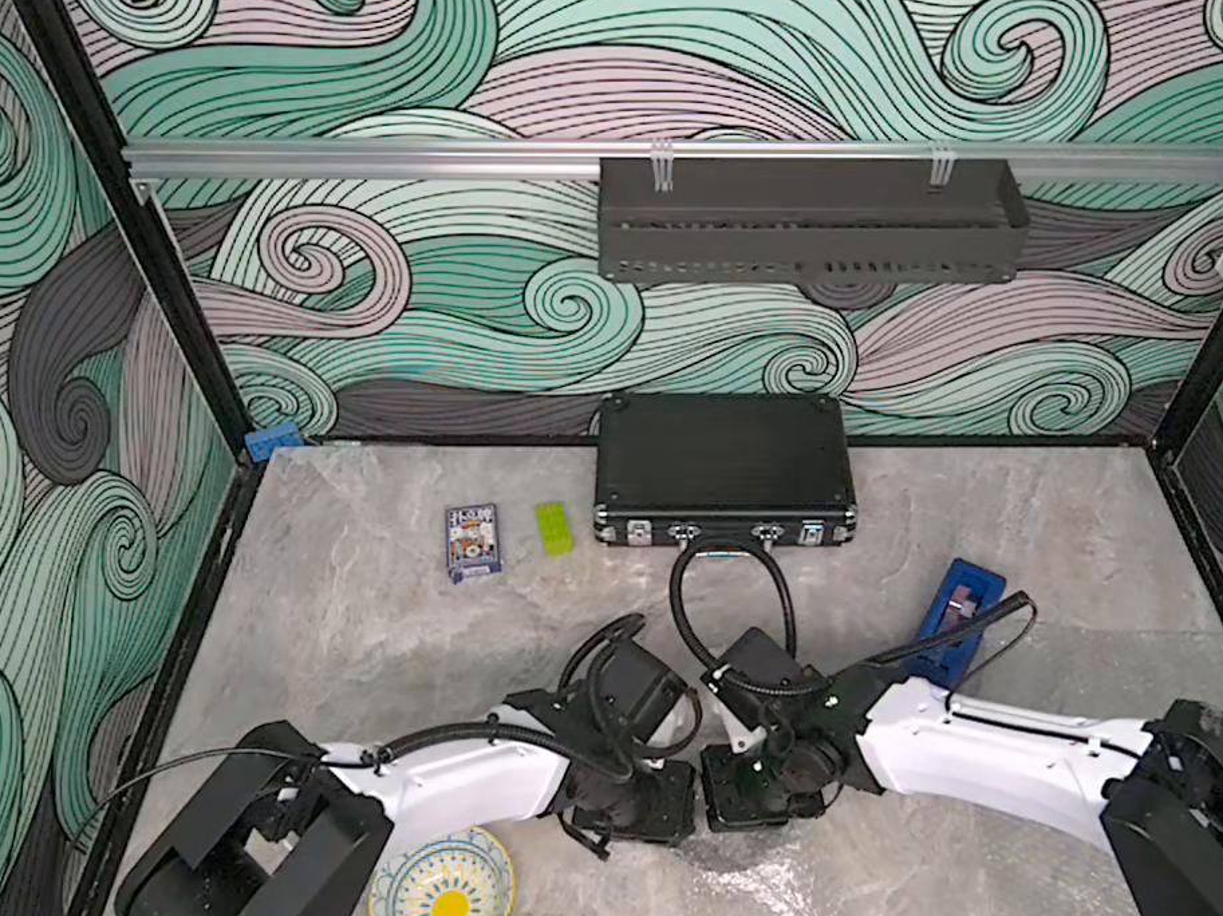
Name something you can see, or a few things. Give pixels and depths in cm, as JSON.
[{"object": "green toy brick", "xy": [552, 520], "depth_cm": 114.0}, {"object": "blue toy brick", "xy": [263, 445], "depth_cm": 124.6}, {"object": "blue playing cards box", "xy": [468, 530], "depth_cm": 112.5}, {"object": "yellow centre patterned bowl", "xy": [445, 911], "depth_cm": 85.5}, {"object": "black hard case", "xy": [691, 470], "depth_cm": 114.6}]
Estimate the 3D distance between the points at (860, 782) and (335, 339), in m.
0.836
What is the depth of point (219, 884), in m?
0.474
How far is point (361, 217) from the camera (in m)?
1.048
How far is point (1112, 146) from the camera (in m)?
0.978
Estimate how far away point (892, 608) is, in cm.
108.0
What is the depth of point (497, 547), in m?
1.120
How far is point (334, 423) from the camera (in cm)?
126.9
